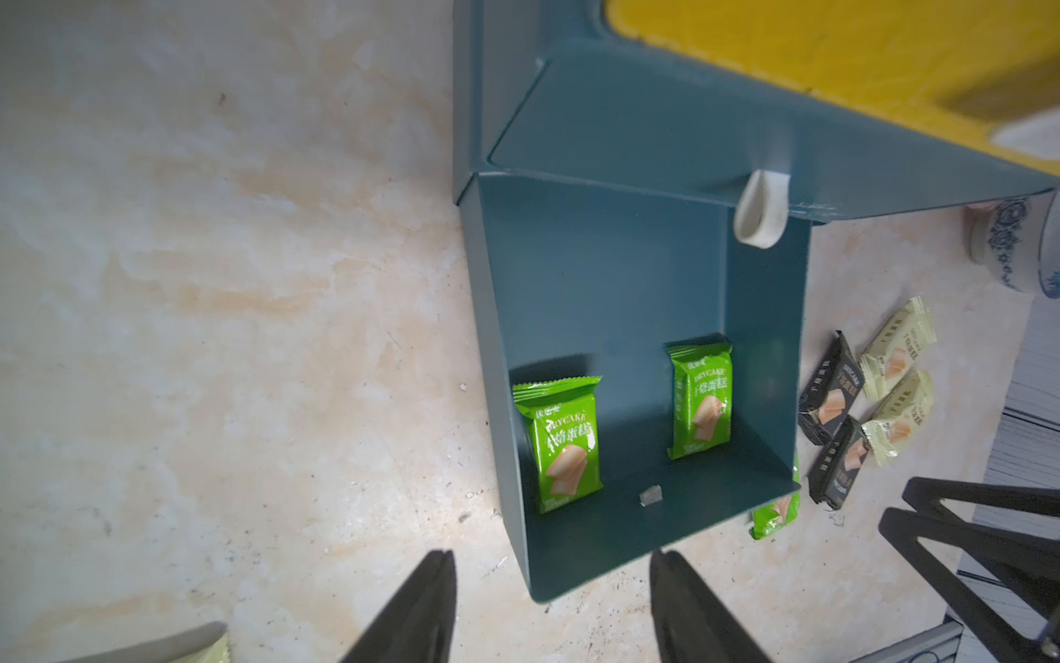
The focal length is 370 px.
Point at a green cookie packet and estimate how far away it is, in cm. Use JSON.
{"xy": [557, 406], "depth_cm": 20.4}
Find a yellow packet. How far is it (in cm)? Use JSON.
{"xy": [907, 335], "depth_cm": 35.0}
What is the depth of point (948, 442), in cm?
44.6
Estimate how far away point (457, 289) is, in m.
0.207
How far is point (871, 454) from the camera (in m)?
0.388
